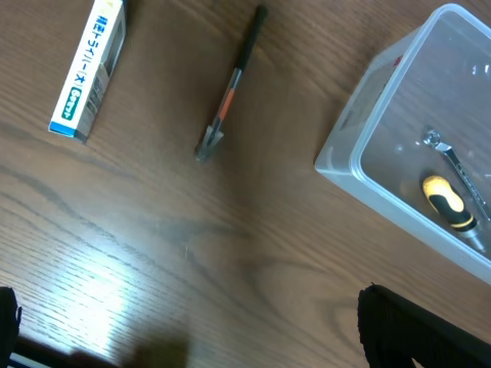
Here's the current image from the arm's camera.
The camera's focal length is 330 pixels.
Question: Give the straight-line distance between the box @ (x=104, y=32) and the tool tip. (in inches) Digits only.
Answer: 10.0

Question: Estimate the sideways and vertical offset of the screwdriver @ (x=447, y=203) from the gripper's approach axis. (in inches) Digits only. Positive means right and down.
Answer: [11.5, 4.6]

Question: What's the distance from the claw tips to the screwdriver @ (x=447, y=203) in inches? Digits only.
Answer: 16.2

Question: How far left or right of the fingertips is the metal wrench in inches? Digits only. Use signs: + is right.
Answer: 11.5

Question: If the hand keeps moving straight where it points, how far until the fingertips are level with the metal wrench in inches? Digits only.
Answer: 12.4

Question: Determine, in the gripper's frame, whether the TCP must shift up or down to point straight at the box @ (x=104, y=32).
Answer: up

